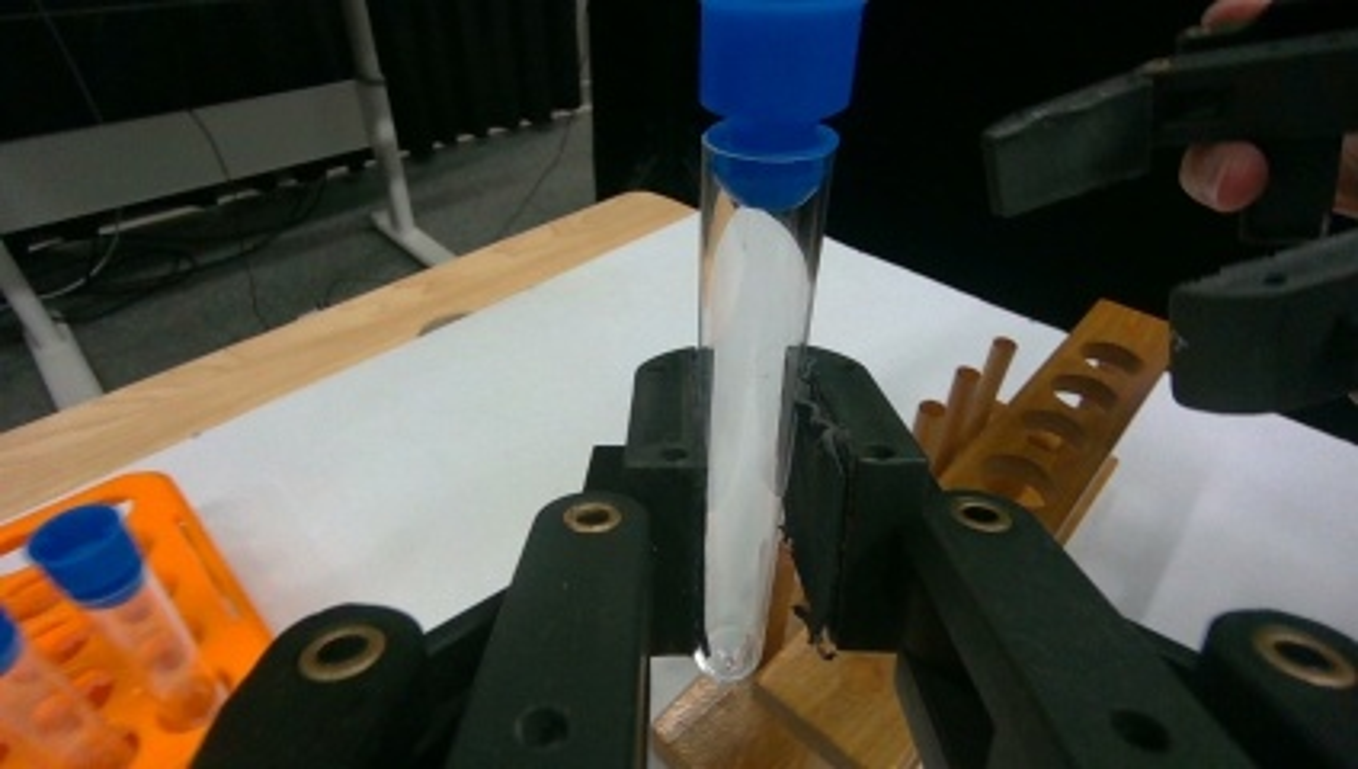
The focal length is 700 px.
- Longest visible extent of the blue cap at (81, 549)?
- Roughly 2.2 centimeters
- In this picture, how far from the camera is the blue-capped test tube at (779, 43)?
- Roughly 5.4 centimeters
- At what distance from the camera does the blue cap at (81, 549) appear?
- Roughly 14.2 centimeters
